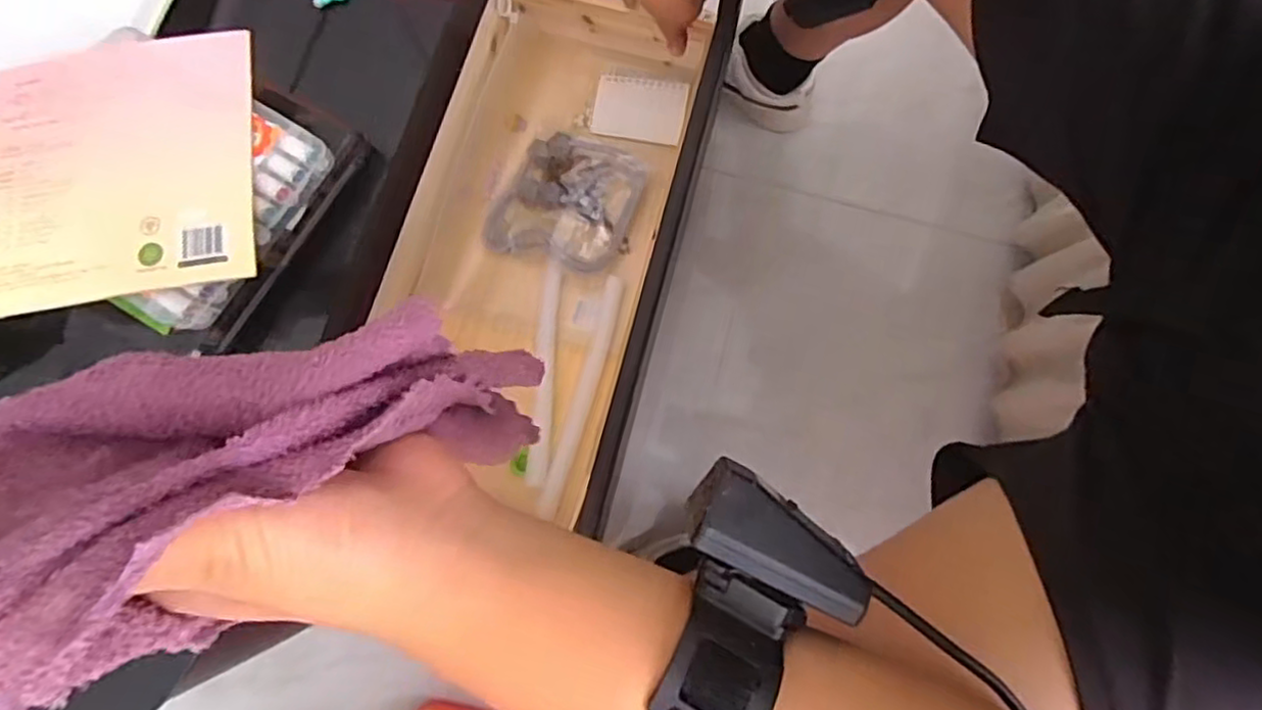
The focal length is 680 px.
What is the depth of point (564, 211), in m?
0.705
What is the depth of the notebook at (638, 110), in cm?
77.3
